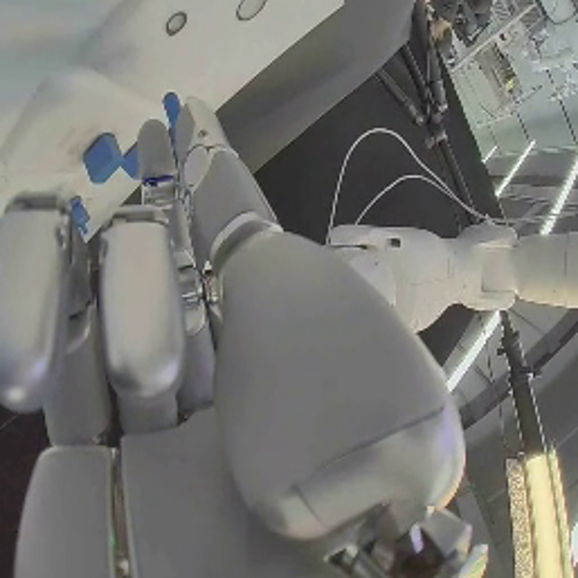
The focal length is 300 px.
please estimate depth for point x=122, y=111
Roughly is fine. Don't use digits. Fifteen centimetres.
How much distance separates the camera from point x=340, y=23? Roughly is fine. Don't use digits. Twenty-six centimetres.
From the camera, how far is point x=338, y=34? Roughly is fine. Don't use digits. Twenty-eight centimetres.
